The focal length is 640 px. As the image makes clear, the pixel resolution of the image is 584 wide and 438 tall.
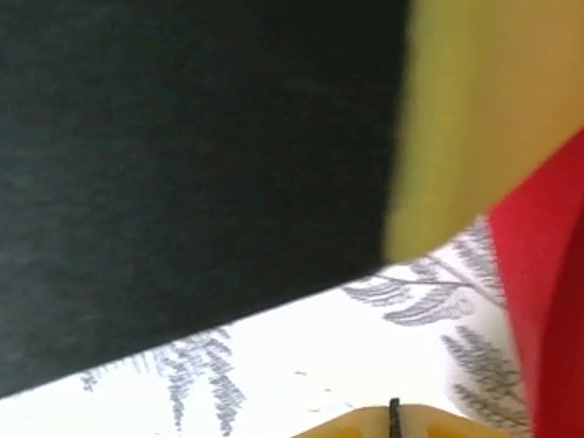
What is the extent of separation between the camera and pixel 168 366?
16.0 cm

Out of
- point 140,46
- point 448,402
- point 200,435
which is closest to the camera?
point 140,46

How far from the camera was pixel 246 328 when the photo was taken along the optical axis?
13.5 centimetres

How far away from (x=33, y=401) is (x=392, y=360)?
0.158 metres

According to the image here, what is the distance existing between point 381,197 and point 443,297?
0.191ft

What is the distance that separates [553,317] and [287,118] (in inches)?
2.26

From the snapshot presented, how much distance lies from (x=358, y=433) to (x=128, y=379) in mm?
107

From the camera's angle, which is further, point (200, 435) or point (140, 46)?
point (200, 435)

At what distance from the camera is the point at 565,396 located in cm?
8.3

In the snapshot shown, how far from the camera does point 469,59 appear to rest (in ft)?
0.135

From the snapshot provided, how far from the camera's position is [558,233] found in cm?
8.0

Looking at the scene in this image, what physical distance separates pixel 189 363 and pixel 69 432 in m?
0.078

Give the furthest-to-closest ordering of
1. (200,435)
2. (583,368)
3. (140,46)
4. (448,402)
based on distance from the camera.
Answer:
(200,435) → (448,402) → (583,368) → (140,46)

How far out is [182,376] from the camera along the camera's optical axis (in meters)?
0.156

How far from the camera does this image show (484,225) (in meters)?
0.090

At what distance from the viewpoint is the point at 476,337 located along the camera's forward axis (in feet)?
0.310

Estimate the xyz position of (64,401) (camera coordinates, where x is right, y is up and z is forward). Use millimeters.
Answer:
(-68, -55, 207)

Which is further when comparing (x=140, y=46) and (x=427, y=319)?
(x=427, y=319)

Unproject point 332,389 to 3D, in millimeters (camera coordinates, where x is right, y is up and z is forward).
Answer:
(8, -31, 120)

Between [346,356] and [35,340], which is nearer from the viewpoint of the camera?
[35,340]

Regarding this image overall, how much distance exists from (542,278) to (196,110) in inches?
2.33

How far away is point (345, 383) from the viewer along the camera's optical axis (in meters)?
0.117

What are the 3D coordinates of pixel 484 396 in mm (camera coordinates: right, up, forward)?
(29, -27, 96)
